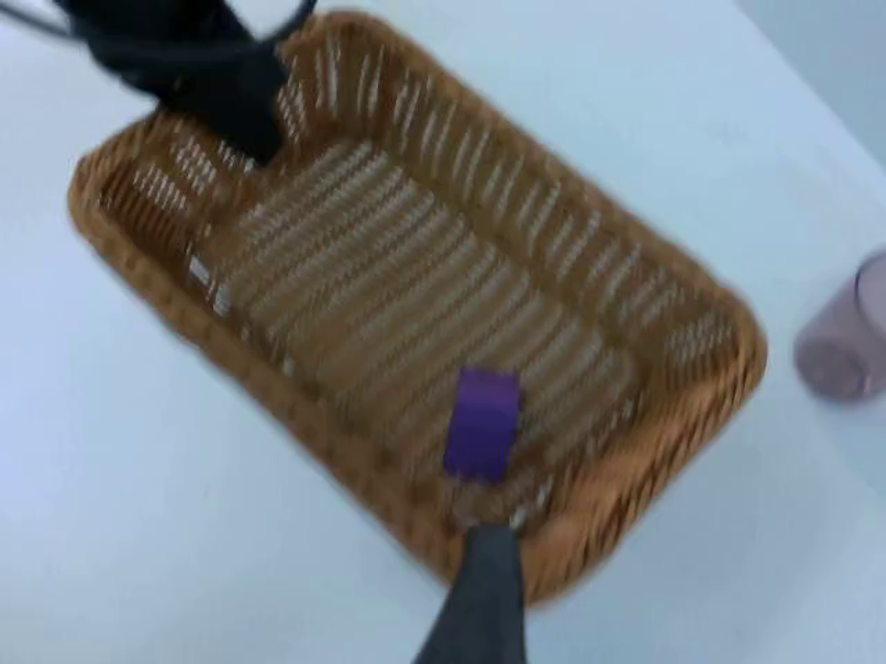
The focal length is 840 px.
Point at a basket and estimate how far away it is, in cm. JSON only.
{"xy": [413, 242], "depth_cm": 55.8}
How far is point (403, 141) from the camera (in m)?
0.569
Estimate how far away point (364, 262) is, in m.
0.550
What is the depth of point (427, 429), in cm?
50.2
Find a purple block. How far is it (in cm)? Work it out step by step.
Position in the image: (485, 421)
Edges: (474, 478), (492, 372)
Span in pixels = √((492 − 474)² + (478 − 372)²) = 108 px
Physical span ≈ 6.2 cm
Depth = focal length × physical span ÷ span in pixels = 840 × 6.2 ÷ 108 = 48.2 cm
